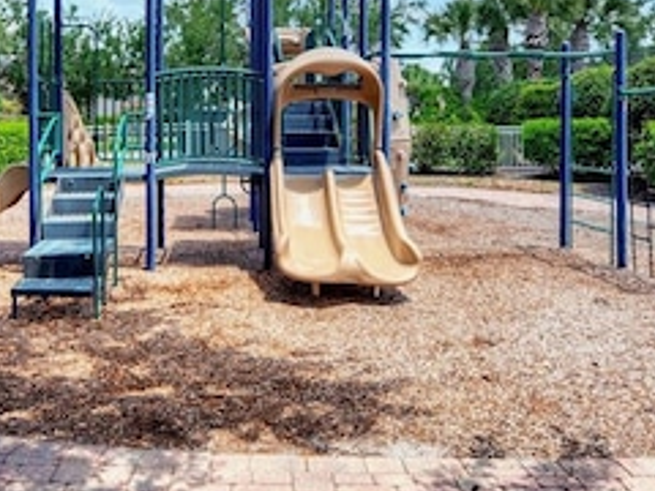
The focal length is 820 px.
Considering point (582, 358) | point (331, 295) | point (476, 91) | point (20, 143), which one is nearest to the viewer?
point (582, 358)

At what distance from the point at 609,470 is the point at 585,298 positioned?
3403 mm

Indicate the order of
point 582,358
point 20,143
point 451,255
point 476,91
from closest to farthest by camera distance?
point 582,358, point 451,255, point 20,143, point 476,91

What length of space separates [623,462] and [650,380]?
1.25 metres

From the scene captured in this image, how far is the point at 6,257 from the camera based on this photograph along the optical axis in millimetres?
8693

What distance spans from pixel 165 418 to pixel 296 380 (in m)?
0.92

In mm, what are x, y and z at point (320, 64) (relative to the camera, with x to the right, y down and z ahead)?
(-78, -1728, 7623)

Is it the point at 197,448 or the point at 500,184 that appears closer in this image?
the point at 197,448

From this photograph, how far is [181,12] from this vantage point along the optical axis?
24.3 m

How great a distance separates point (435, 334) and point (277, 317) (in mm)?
1180

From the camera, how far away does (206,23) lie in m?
23.4

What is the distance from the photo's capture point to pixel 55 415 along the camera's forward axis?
4.23 metres

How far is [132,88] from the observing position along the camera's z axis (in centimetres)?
904

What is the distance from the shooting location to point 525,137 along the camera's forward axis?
2016cm

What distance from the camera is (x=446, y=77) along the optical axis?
3007 cm

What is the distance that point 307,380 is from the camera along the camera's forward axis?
16.1 feet

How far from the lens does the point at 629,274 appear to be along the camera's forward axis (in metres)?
8.21

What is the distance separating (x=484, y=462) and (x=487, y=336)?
2074mm

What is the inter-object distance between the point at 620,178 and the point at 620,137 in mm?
436

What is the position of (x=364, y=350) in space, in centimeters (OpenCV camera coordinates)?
(21, 65, 554)

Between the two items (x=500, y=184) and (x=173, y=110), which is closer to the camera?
(x=173, y=110)

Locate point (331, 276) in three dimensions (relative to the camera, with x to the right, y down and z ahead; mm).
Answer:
(4, 218, 6693)

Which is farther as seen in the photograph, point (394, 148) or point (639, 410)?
point (394, 148)
